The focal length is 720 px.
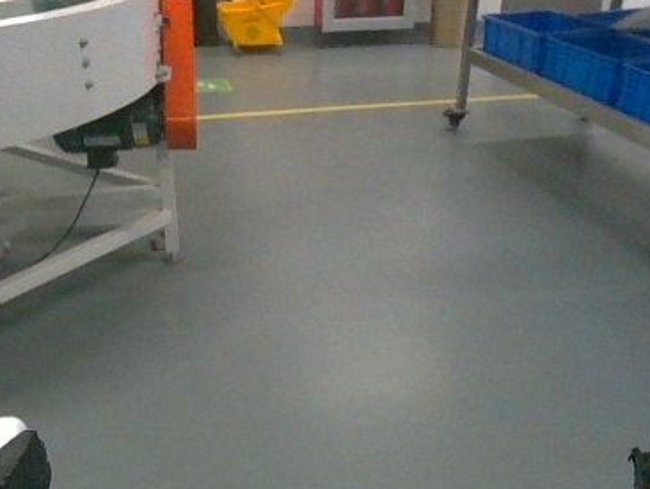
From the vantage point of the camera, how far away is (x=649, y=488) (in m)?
0.101

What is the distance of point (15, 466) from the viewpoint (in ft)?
0.281

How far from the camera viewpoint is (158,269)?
2.250 meters

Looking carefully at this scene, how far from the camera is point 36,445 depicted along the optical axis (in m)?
0.093

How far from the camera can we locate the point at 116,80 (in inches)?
64.89

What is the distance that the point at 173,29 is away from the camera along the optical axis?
1930 mm

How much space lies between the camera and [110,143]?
1923mm
